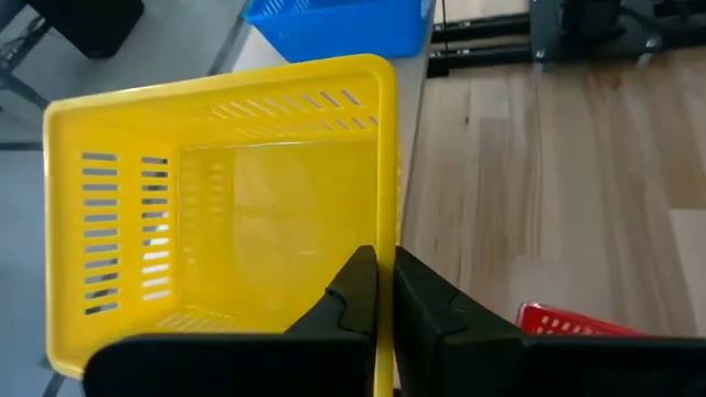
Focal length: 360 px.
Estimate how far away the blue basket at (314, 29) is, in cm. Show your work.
True span ≈ 14.7 cm
Edges: (260, 30), (425, 30)
Apparent span = 425 − 260 = 165 px
Depth = focal length × true span / apparent span = 360 × 14.7 / 165 = 32.1 cm
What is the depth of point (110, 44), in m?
2.647
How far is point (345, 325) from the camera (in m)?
0.061
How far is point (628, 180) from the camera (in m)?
0.344
